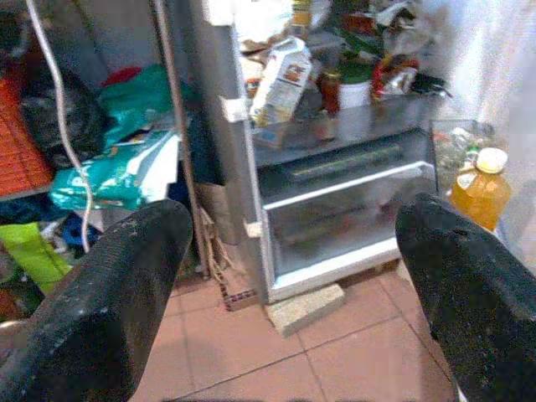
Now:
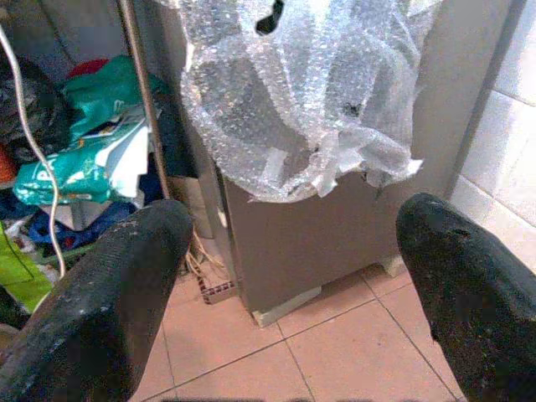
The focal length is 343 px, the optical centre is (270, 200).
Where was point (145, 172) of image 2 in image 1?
[174, 180]
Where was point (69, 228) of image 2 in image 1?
[100, 231]
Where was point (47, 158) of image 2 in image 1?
[82, 165]
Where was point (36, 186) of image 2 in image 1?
[71, 191]
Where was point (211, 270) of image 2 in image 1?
[233, 277]
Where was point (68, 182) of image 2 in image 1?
[101, 188]
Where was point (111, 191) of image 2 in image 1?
[141, 199]
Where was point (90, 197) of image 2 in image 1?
[120, 204]
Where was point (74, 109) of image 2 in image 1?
[109, 117]
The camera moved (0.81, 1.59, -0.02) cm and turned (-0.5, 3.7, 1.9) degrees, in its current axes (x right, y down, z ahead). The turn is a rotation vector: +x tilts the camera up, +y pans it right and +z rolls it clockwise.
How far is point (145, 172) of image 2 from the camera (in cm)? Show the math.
Match in image 1: (174, 180)
Lens distortion: small
Corrected for the turn = (174, 180) rotated by (0.5, -3.7, -1.9) degrees = (149, 180)
Shift in y = 180 − 172 = 8 px, too small to triangulate
Estimated depth ≈ 67.3 cm
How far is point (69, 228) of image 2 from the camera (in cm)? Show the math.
Match in image 1: (100, 231)
Lens distortion: small
Corrected for the turn = (100, 231) rotated by (0.5, -3.7, -1.9) degrees = (73, 235)
Shift in y = 235 − 228 = 7 px, too small to triangulate
Estimated depth ≈ 78.2 cm
